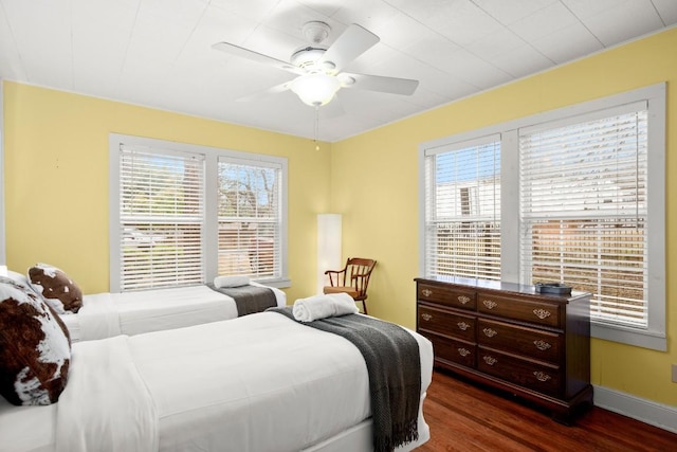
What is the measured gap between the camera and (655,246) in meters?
2.50

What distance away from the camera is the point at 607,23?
2.37m

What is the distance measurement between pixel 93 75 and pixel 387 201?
3.30 metres

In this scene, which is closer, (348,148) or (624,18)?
(624,18)

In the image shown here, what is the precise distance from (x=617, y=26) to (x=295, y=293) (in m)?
4.35

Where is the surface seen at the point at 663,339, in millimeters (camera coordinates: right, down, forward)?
(2224, 774, 2459)

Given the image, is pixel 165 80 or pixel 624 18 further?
pixel 165 80

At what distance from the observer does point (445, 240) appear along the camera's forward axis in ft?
13.0

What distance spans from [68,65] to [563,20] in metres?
3.73

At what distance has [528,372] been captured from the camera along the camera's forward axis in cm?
267

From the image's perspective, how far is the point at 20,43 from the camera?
2.62 meters

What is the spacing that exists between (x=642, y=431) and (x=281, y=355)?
250 cm

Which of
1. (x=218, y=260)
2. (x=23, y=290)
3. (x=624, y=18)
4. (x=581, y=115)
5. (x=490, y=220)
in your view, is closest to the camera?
(x=23, y=290)

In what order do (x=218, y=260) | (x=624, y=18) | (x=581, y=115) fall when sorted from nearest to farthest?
(x=624, y=18) < (x=581, y=115) < (x=218, y=260)

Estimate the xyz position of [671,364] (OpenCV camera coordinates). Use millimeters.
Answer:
(2266, 944, 2449)

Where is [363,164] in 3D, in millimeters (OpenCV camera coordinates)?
(342, -844, 4949)

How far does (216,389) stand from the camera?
1.45m

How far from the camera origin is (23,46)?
8.71 feet

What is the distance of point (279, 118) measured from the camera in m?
4.34

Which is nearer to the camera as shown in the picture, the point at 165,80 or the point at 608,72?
the point at 608,72

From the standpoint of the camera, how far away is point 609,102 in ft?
8.87

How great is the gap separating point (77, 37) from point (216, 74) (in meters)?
0.98

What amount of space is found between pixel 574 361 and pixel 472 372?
773 millimetres
